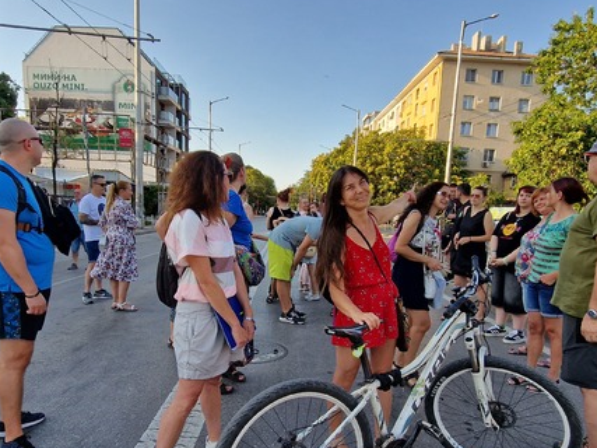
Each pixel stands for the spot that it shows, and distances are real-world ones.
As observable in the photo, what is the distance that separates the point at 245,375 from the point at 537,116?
825 inches

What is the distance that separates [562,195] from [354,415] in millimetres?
3007

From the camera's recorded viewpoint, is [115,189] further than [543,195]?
Yes

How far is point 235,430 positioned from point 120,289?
533 cm

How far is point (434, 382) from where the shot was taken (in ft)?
8.51

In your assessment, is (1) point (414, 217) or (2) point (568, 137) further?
(2) point (568, 137)

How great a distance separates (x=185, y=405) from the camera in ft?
7.50

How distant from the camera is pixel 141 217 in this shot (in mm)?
27860

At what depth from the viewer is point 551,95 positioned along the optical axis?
21.0m

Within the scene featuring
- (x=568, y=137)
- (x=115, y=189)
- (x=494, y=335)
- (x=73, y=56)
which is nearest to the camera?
(x=494, y=335)

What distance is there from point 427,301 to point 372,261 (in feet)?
4.72

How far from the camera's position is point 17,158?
279 cm

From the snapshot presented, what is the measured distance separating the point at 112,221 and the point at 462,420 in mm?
5452

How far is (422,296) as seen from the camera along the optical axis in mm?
3786

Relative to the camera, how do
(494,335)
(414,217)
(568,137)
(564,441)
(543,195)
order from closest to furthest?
(564,441), (414,217), (543,195), (494,335), (568,137)

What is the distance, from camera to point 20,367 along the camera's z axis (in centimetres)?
264

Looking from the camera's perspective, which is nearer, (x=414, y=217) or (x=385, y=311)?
(x=385, y=311)

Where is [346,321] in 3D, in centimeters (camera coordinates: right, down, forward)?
(29, 60, 274)

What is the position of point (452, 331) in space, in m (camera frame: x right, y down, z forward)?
(0.89, 0.63, 2.61)

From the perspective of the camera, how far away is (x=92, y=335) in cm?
534

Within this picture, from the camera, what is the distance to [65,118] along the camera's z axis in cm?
4086

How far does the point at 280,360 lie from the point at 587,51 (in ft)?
69.8

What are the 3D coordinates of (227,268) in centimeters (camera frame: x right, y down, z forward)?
(-39, 25, 247)
